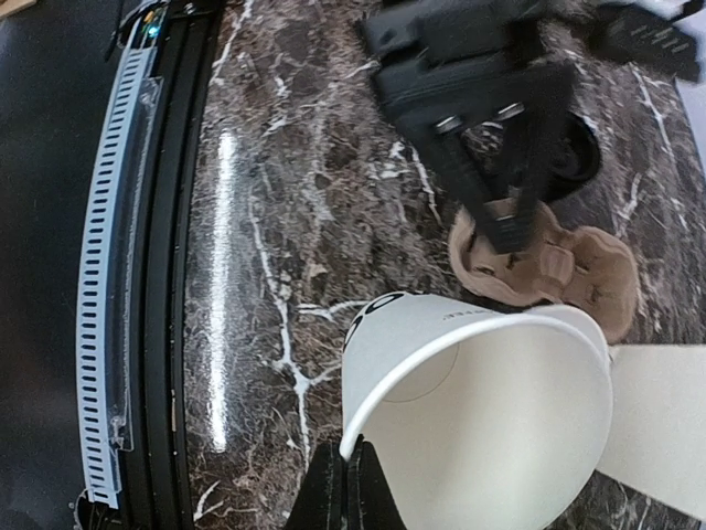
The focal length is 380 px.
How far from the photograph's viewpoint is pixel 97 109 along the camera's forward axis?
360 millimetres

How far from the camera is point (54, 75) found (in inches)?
14.53

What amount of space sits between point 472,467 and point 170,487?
31.3cm

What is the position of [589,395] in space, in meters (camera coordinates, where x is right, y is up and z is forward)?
(0.079, -0.042, 0.099)

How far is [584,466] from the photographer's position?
98mm

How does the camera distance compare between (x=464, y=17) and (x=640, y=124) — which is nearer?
(x=464, y=17)

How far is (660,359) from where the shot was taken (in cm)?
21.8

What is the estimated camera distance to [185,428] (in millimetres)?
314

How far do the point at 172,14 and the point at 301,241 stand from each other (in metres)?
0.353

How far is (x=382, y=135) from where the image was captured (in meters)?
0.366

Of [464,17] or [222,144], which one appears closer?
[464,17]

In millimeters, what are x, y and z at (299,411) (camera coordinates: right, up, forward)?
(-39, -131, 322)

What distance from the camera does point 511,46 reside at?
0.318 ft

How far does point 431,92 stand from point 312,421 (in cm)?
29.3

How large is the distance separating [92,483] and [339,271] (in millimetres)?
350

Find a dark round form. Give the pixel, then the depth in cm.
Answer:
[576, 160], 31.8 cm

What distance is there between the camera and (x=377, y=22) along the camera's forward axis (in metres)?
0.099

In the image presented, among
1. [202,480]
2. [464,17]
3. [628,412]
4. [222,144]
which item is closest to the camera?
[464,17]
